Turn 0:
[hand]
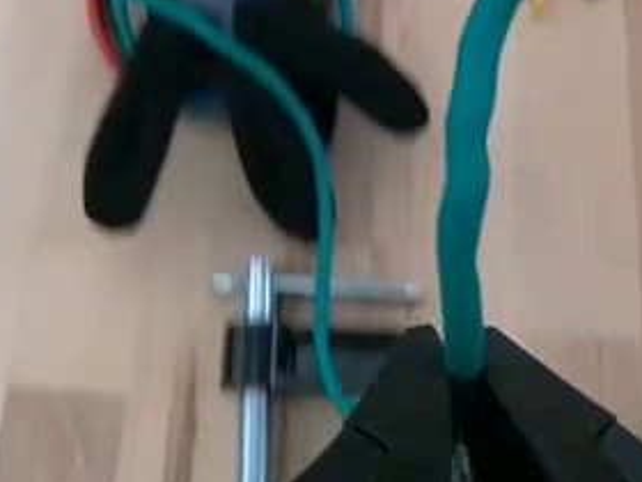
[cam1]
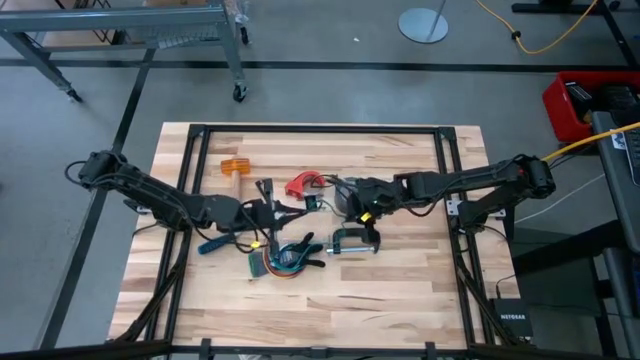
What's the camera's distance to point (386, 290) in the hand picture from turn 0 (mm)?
257 mm from the camera.
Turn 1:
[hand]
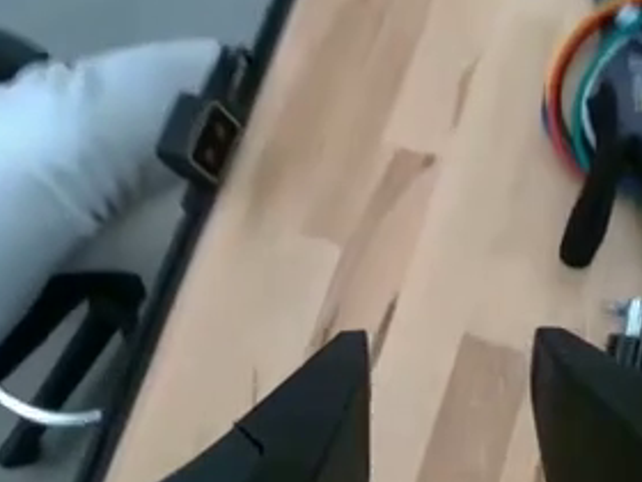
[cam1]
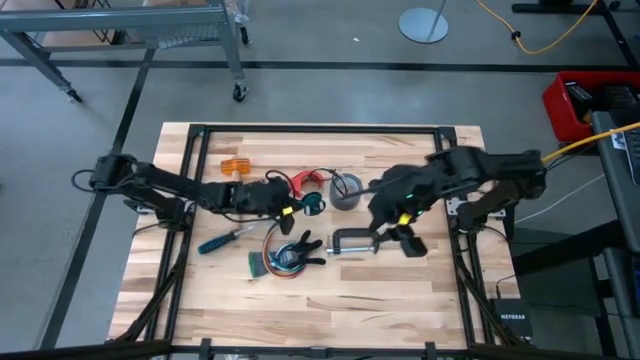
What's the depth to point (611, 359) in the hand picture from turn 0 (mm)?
Approximately 244 mm.
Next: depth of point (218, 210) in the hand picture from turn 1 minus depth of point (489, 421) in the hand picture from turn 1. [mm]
The gap is 87 mm.
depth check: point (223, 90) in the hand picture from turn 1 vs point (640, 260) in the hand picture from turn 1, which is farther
I'd go with point (223, 90) in the hand picture from turn 1.
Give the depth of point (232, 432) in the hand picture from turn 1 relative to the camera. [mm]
73 mm or so.
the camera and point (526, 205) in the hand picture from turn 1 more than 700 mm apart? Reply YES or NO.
NO
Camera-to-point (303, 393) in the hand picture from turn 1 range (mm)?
I'd say 82 mm.
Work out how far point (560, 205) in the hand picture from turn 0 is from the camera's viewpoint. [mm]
The camera is 263 mm from point (560, 205) in the hand picture from turn 0.
